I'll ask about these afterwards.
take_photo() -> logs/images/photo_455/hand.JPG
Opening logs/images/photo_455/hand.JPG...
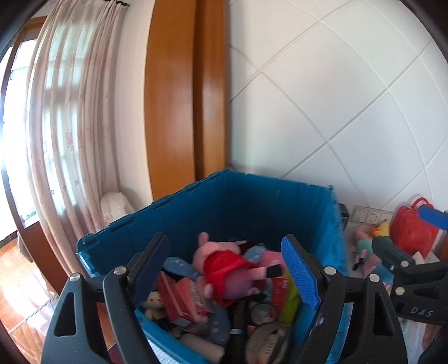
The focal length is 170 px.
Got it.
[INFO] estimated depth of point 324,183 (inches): 26
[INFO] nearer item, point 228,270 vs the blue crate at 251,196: point 228,270
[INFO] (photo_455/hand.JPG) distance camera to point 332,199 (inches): 15
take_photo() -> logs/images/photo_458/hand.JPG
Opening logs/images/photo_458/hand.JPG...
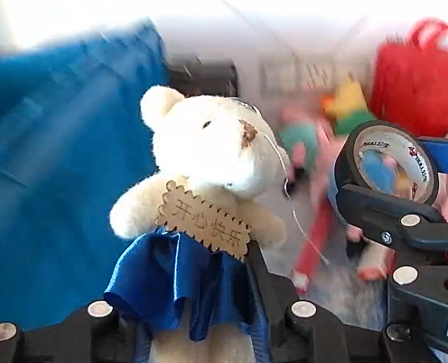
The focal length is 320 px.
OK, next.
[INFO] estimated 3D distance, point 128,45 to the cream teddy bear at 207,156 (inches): 11
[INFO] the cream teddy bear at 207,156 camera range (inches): 4
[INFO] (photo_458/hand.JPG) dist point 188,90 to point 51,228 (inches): 16
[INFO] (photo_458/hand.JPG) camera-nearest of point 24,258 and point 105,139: point 24,258
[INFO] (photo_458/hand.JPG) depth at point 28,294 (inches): 6
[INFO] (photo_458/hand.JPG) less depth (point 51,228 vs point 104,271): point 51,228
